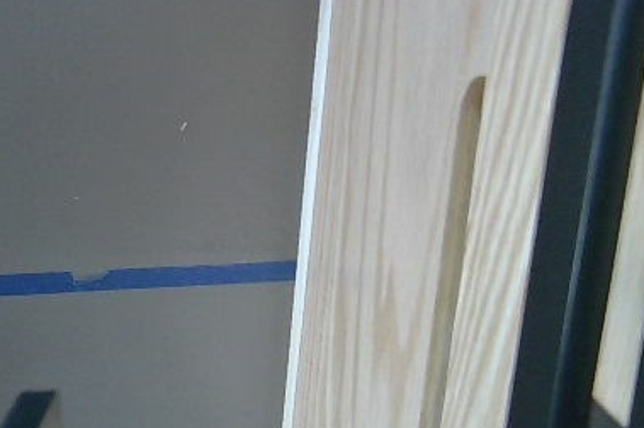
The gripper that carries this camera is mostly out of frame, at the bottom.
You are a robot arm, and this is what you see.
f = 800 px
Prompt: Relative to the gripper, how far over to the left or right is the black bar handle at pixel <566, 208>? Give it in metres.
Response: right by 0.039 metres

